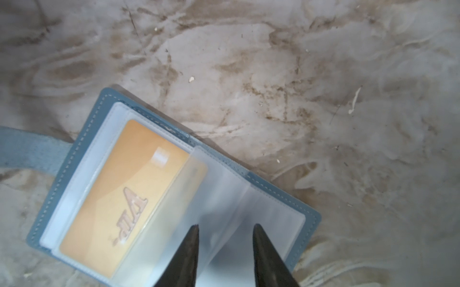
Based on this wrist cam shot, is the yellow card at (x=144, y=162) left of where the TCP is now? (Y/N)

Y

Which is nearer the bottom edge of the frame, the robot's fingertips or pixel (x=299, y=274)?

Pixel (x=299, y=274) is closer to the bottom edge than the robot's fingertips.

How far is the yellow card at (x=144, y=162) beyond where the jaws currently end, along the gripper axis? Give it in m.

It's 0.019 m.

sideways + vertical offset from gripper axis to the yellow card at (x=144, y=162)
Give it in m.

Go 0.047 m left and 0.034 m up.

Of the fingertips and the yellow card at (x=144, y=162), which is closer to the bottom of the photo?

The fingertips are nearer the bottom of the photo than the yellow card at (x=144, y=162).

